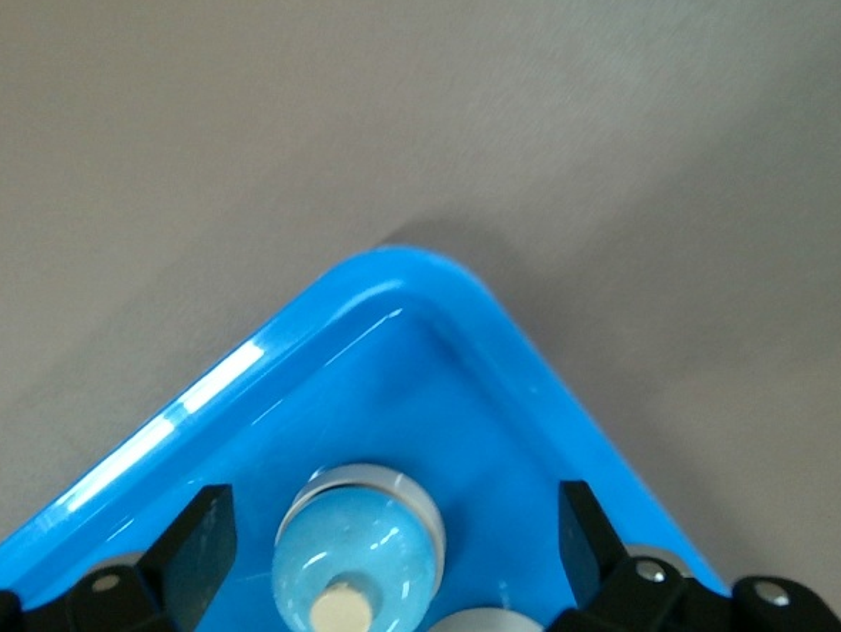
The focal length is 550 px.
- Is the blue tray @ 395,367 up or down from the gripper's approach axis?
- Up.
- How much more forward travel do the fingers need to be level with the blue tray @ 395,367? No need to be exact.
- Approx. 5 cm.
